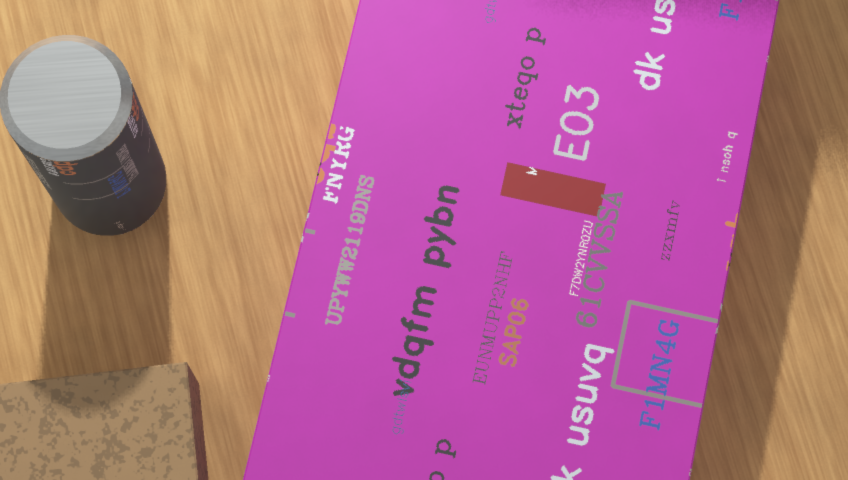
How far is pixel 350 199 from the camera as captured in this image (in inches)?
32.61

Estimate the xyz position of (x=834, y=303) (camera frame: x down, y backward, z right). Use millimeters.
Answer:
(29, -880, 191)

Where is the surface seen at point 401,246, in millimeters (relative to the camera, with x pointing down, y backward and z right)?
(3, -824, -10)

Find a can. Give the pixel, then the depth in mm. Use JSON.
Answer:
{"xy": [84, 133], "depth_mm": 752}

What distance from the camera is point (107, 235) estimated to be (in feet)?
2.87

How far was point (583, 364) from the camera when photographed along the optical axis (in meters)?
0.81

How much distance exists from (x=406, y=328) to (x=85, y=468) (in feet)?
0.48

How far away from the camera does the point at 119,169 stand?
2.588 ft

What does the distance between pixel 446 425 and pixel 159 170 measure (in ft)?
0.58

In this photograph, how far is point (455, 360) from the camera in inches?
32.00

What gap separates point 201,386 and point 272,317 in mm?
45

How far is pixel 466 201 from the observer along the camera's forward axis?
829mm

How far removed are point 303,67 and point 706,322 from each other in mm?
229

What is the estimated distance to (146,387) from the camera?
0.80 metres

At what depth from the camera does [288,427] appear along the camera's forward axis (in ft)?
2.64
